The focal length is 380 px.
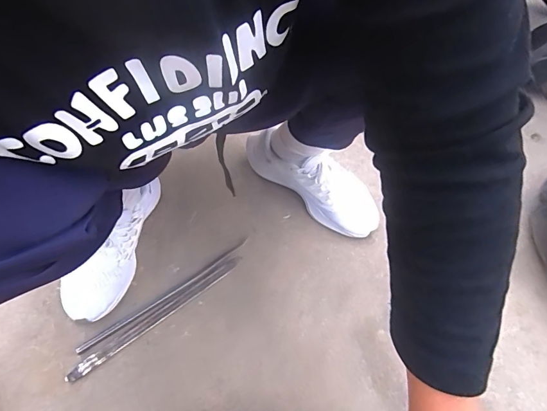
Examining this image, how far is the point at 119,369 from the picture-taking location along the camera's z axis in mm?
522

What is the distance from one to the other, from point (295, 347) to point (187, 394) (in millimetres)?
162

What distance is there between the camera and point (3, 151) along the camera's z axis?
0.702 ft

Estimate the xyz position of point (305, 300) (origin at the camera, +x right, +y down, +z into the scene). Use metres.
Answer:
(0.049, 0.146, 0.604)

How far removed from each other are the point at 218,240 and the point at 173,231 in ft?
0.263

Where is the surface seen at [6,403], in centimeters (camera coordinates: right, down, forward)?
(-34.6, 25.5, 48.2)

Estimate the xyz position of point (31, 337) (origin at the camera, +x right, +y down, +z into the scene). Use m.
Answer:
(-0.345, 0.187, 0.529)

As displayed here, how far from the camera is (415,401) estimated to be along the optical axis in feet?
0.961

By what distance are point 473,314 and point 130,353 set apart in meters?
0.454

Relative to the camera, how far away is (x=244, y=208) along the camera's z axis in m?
0.672

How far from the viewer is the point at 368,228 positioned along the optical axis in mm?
645

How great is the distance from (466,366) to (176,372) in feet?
1.300

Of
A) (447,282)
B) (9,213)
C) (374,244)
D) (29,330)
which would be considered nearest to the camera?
(9,213)

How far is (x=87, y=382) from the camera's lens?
50.6 cm

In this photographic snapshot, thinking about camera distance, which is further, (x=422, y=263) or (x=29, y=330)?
(x=29, y=330)

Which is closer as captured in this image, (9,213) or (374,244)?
(9,213)

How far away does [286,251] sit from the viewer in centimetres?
64.3

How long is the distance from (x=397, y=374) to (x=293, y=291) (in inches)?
7.26

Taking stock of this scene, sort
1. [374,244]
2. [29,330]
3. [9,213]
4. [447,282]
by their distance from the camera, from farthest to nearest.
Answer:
[374,244] → [29,330] → [447,282] → [9,213]

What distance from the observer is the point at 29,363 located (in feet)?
1.678

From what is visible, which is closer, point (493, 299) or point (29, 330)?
point (493, 299)

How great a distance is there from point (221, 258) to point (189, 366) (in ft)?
0.541

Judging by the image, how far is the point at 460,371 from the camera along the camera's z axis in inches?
10.48
